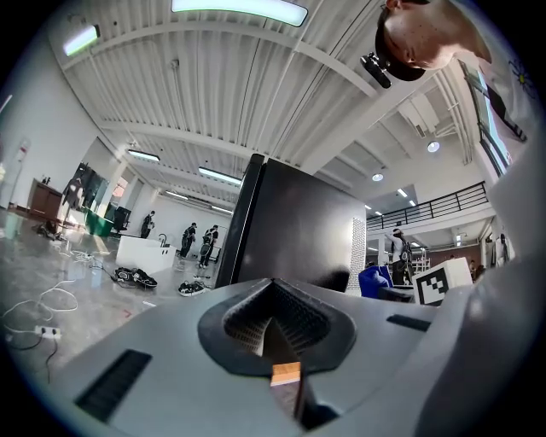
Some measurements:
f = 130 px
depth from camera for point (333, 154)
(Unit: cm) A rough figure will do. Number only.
187

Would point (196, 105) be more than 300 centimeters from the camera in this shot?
No.

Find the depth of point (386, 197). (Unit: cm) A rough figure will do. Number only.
429

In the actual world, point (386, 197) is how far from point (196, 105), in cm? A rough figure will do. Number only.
671

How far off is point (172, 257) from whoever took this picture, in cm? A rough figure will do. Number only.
301

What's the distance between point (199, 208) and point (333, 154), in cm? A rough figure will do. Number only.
488

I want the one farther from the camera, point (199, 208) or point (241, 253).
point (199, 208)

